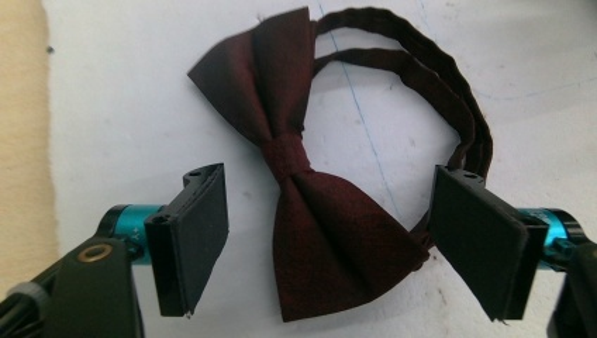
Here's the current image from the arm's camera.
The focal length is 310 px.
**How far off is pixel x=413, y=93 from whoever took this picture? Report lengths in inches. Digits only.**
5.9

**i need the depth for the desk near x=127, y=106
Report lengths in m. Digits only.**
0.135

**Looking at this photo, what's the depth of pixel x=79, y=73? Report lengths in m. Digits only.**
0.136

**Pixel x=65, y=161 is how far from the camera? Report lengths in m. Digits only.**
0.126

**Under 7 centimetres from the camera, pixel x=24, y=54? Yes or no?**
No

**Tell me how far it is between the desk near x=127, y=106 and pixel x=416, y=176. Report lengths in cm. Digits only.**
13.4

